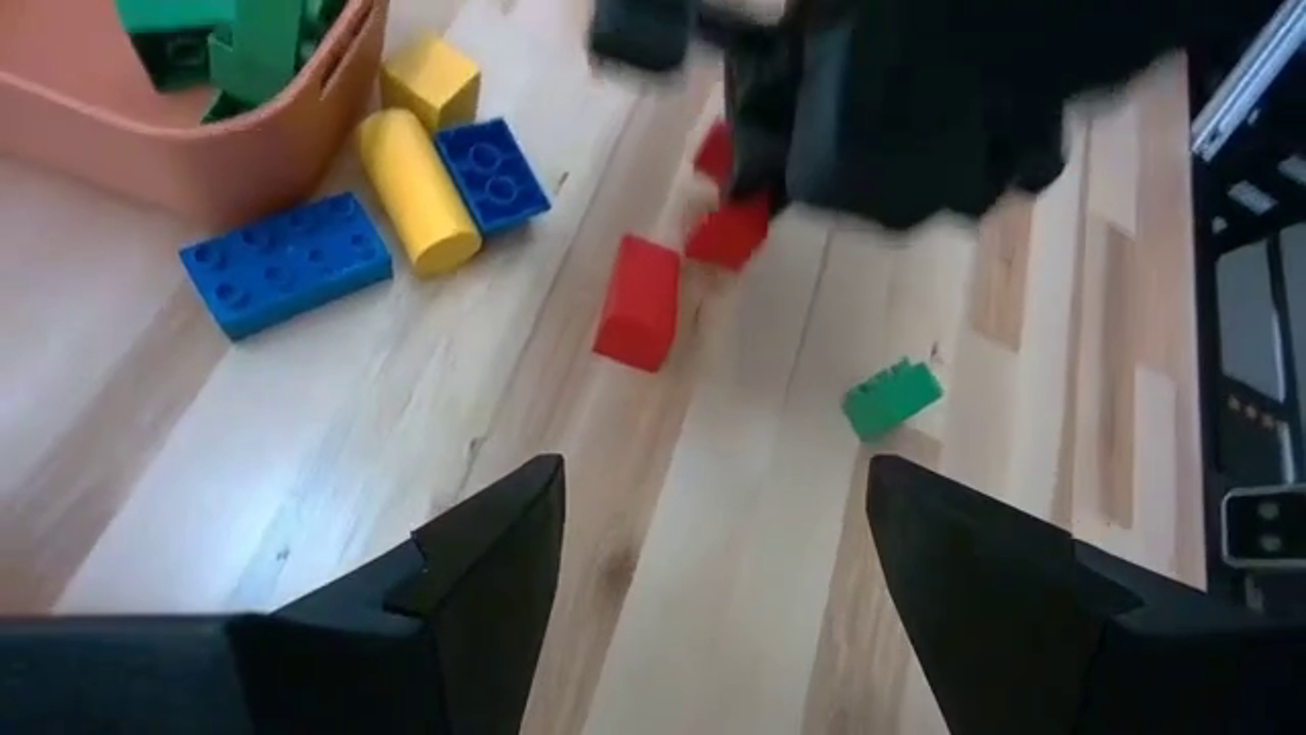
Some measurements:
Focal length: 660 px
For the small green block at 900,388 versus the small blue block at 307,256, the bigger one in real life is the small blue block.
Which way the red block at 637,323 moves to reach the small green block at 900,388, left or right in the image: right.
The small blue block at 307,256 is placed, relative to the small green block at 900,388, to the left in this shot.
